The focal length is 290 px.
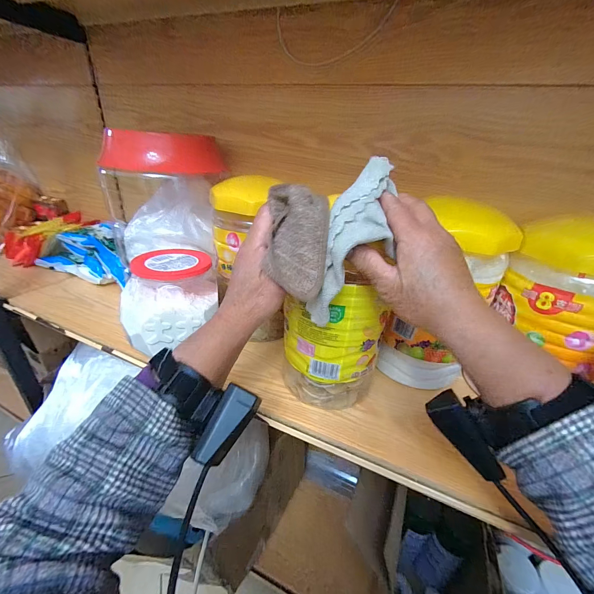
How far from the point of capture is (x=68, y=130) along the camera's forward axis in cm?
73.9

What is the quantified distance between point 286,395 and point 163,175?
391 millimetres

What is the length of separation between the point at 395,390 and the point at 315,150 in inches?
15.62

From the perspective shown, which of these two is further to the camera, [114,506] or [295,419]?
[295,419]

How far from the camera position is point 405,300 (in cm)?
24.2

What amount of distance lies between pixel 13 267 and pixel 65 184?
0.26 metres

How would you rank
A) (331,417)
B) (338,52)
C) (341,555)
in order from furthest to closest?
(341,555), (338,52), (331,417)

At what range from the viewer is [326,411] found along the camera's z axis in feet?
1.23

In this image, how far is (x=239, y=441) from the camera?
43.1cm

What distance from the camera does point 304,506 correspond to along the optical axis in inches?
27.11

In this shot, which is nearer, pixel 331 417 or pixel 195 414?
pixel 195 414

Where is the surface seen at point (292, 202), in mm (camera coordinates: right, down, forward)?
(-5, -88, 270)

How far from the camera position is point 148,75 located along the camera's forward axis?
55.4 cm

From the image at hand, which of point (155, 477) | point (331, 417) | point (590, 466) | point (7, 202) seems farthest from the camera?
point (7, 202)

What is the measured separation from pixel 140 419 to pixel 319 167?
1.400 feet

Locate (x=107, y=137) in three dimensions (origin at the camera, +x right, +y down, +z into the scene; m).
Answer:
(-0.282, -0.237, 0.429)

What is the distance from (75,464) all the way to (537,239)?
0.47 m

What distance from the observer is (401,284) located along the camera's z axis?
0.24m

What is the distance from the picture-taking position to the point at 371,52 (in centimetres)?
40.3

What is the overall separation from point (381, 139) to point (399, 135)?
0.03 meters

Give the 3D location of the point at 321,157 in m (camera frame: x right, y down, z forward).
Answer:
(0.040, -0.228, 0.472)

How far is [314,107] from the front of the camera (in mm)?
463
